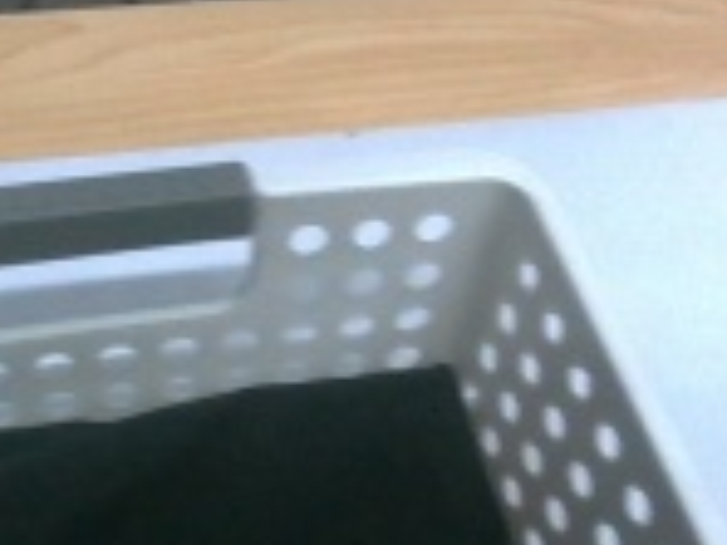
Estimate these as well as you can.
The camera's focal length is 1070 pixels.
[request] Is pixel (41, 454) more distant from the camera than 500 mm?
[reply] no
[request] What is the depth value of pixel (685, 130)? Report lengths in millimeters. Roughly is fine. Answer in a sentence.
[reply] The estimated depth of pixel (685, 130) from the camera is 392 mm.
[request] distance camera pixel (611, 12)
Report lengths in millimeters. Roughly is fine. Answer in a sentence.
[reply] Pixel (611, 12) appears at a camera distance of 464 mm.
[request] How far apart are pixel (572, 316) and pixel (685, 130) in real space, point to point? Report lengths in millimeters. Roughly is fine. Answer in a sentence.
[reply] Between pixel (572, 316) and pixel (685, 130), the distance is 189 mm.
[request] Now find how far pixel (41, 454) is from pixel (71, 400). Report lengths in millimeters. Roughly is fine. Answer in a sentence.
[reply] Measured in 3D, the distance from pixel (71, 400) to pixel (41, 454) is 15 mm.
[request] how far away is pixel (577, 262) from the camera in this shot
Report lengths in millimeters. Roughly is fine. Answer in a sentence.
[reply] The distance from the camera to pixel (577, 262) is 229 mm.
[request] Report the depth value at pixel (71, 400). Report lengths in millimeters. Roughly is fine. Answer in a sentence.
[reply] The distance between the lens and pixel (71, 400) is 255 mm.
